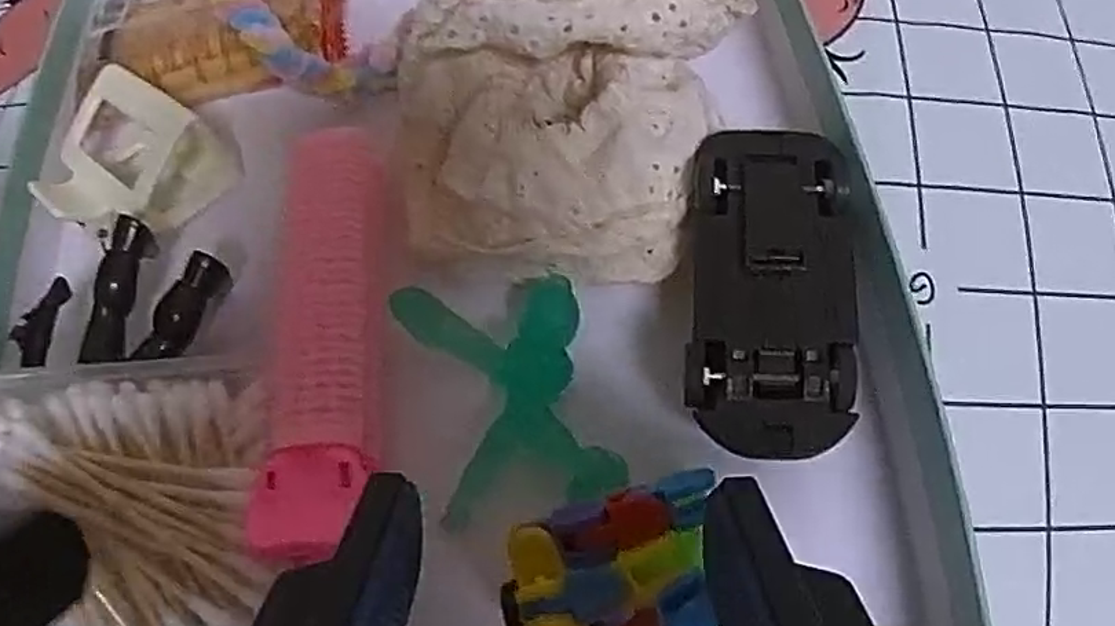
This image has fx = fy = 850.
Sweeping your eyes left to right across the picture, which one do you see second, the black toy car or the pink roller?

the black toy car

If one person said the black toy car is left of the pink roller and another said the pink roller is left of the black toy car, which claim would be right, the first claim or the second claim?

the second claim

